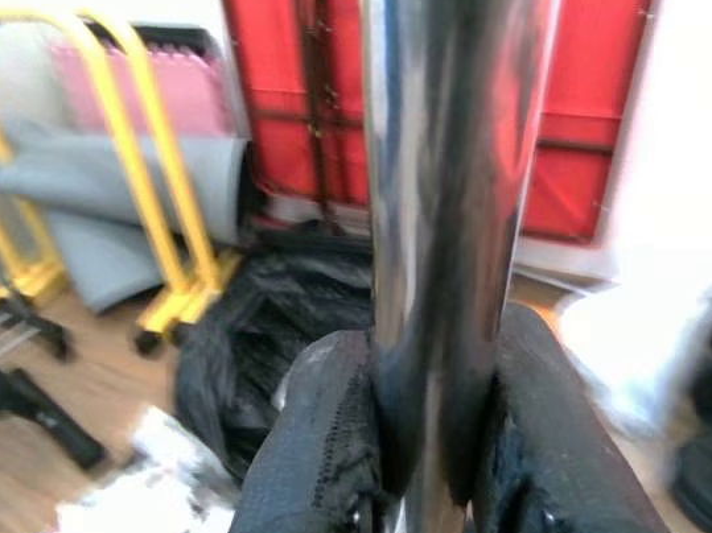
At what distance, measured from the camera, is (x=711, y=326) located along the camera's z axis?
3.319 feet

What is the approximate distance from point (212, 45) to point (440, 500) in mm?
1393

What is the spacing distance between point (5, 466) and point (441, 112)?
4.217 ft

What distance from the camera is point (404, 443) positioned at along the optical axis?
7.5 cm

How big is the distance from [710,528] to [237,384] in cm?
78.2

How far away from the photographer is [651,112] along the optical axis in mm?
986

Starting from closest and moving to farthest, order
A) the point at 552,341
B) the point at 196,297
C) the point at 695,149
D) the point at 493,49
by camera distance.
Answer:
the point at 493,49 < the point at 552,341 < the point at 695,149 < the point at 196,297

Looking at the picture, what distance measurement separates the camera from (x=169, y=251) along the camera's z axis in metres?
1.275

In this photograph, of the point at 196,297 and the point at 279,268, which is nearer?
the point at 279,268

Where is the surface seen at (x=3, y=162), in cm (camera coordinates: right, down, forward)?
(-86.5, -25.4, 131.6)

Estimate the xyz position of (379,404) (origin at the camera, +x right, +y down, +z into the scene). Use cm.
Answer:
(0.3, 1.9, 7.4)

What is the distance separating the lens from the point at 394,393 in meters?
0.071

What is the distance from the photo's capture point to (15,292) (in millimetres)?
1275

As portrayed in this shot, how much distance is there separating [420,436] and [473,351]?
0.015m

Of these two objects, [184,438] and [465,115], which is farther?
[184,438]

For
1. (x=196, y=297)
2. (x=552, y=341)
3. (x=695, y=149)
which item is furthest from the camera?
(x=196, y=297)

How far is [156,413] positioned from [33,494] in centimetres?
24.6

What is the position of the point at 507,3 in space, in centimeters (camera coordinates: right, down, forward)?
(1.6, -2.8, 5.6)

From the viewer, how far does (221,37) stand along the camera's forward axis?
1.283 m

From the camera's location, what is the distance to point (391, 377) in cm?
7.0

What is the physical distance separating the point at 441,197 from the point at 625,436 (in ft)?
3.494

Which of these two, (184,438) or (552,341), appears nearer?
(552,341)

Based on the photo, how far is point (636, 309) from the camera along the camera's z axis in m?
0.973
